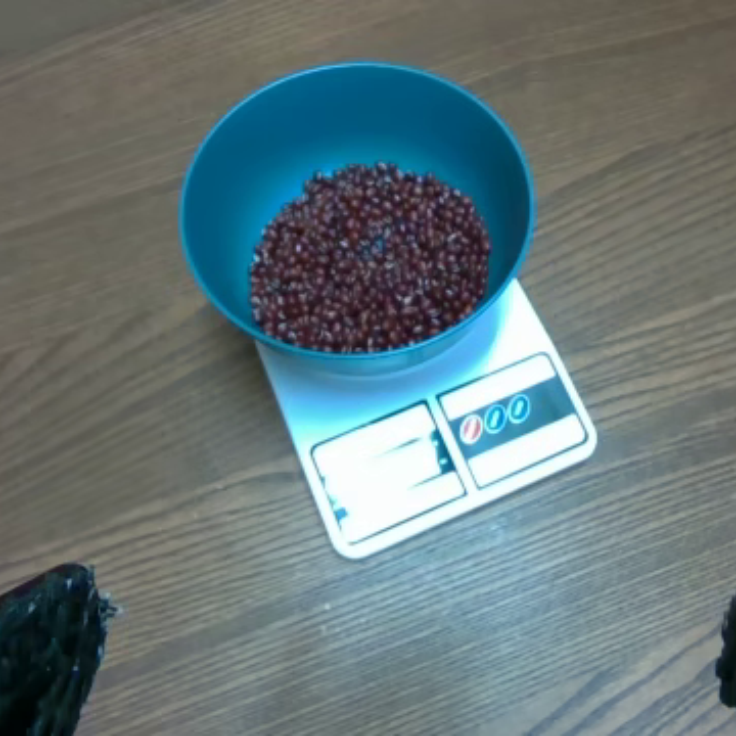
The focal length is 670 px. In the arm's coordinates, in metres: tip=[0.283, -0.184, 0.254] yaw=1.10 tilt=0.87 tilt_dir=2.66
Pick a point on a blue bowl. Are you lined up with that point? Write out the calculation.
Blue bowl: at (338, 115)
Where the gripper would land if lowered straight down: (411, 647)
Gap right in the image ~ -0.046 m
Gap up in the image ~ 0.267 m
Image right, in the arm's axes = (cos(yaw), sin(yaw)) = (cos(1.10), sin(1.10)) = (0.454, 0.891)
Image up, in the arm's axes = (-sin(yaw), cos(yaw)) = (-0.891, 0.454)
Move = gap right * image right + gap up * image up = -0.046 * (0.454, 0.891) + 0.267 * (-0.891, 0.454) = (-0.259, 0.080) m
Goal = tip + move = (0.283, -0.184) + (-0.259, 0.080) = (0.024, -0.104) m
Distance to move = sqrt((-0.259)**2 + 0.080**2) = 0.271 m
Lined up (within 0.02 m)? 0.271 >= 0.02, so no
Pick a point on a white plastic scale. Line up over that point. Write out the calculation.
White plastic scale: at (420, 440)
Where the gripper would land if lowered straight down: (411, 647)
Gap right in the image ~ 0.002 m
Gap up in the image ~ 0.102 m
Image right, in the arm's axes = (cos(yaw), sin(yaw)) = (cos(1.10), sin(1.10)) = (0.454, 0.891)
Image up, in the arm's axes = (-sin(yaw), cos(yaw)) = (-0.891, 0.454)
Move = gap right * image right + gap up * image up = 0.002 * (0.454, 0.891) + 0.102 * (-0.891, 0.454) = (-0.090, 0.048) m
Goal = tip + move = (0.283, -0.184) + (-0.090, 0.048) = (0.193, -0.136) m
Distance to move = sqrt((-0.090)**2 + 0.048**2) = 0.102 m
Lined up before the move (within 0.02 m)? 0.102 >= 0.02, so no
